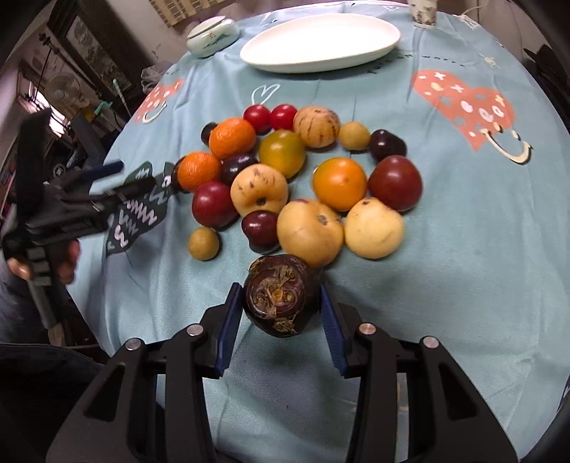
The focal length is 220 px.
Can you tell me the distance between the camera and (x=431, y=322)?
113 millimetres

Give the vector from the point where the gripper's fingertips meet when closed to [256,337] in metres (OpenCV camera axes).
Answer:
(-0.020, 0.038, 0.015)

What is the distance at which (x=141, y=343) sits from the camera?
0.063m

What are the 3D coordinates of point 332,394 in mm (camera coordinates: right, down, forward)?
(34, 108, 115)

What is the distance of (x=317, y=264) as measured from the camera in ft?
0.425

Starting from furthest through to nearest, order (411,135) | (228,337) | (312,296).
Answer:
1. (411,135)
2. (312,296)
3. (228,337)

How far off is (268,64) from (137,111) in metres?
0.391

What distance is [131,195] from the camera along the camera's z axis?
145mm

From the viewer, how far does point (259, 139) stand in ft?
0.698

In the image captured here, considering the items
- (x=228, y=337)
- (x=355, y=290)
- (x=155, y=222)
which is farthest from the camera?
(x=155, y=222)

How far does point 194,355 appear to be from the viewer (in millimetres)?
66

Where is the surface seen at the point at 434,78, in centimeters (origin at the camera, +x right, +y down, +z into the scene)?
(18.9, -19.3, 17.1)

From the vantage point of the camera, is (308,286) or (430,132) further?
(430,132)

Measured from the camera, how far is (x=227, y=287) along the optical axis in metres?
0.166

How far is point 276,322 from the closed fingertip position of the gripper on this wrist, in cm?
2.6

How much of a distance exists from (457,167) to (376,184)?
0.093 meters

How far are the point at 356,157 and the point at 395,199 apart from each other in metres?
0.063

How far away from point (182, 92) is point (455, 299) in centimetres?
48.7

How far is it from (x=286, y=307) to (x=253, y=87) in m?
0.285

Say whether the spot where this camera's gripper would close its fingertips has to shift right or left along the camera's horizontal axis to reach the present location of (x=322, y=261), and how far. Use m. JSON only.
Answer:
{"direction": "right", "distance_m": 0.023}

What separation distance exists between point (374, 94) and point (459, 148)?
0.106 meters

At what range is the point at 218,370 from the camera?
0.063 metres

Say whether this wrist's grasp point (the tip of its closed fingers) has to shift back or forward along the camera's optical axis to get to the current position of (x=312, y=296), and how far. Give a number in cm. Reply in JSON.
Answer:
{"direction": "back", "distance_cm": 1.9}

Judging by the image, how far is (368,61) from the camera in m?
0.191

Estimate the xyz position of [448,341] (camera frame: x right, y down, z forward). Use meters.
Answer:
(0.112, 0.073, 0.103)

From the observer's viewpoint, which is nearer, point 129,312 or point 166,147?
point 129,312

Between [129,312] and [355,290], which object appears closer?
[355,290]
